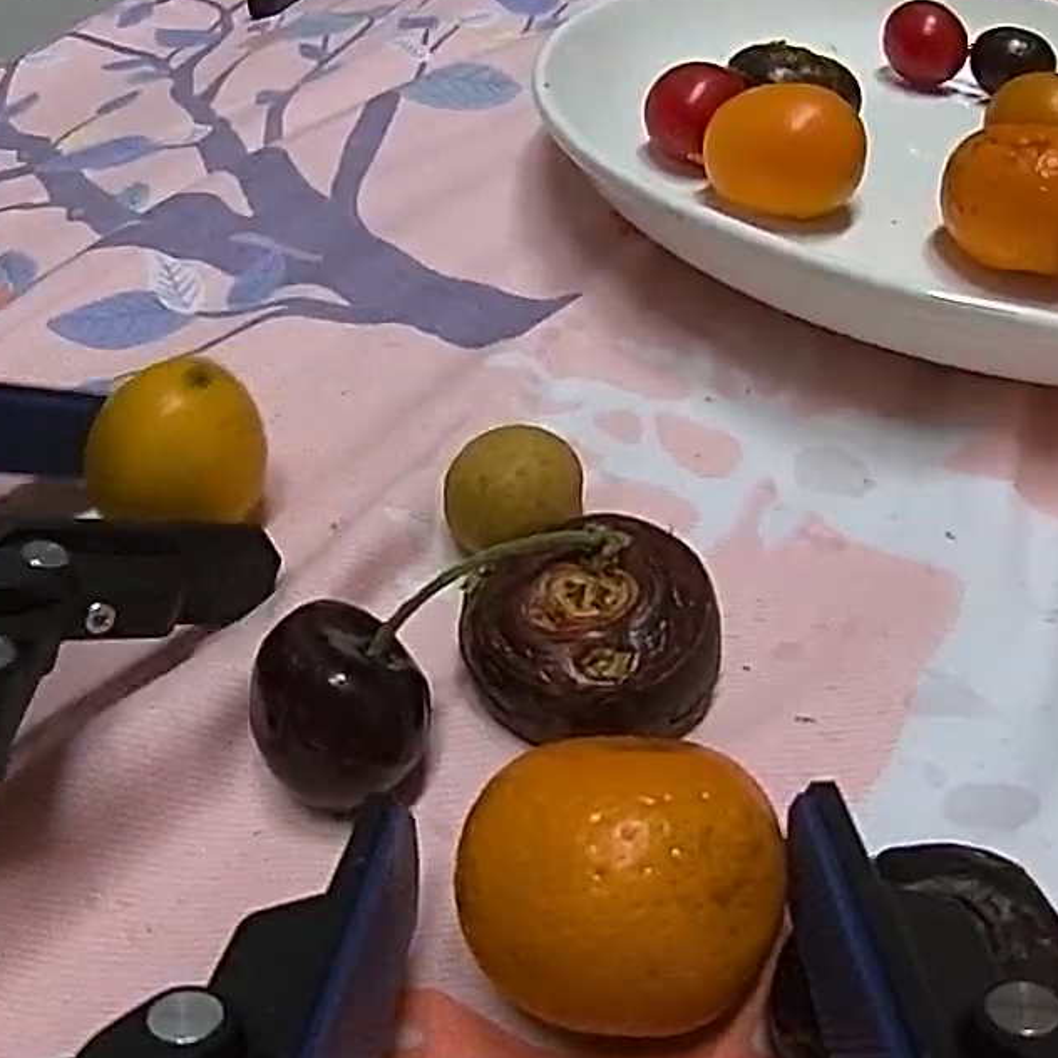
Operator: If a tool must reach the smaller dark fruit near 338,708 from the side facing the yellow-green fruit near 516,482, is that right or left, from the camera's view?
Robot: right
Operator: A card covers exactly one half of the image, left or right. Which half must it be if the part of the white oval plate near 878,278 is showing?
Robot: left
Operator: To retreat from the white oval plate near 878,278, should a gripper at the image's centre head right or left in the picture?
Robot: left
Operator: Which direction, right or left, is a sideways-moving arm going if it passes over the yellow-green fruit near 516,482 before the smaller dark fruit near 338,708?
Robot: left
